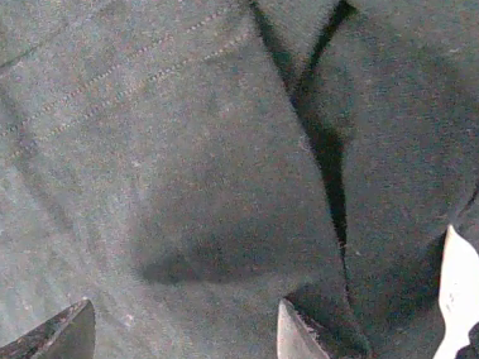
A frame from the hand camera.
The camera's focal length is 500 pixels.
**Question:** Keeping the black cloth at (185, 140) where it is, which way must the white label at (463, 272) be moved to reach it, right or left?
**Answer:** Left

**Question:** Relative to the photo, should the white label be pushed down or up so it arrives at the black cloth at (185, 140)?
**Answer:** Up

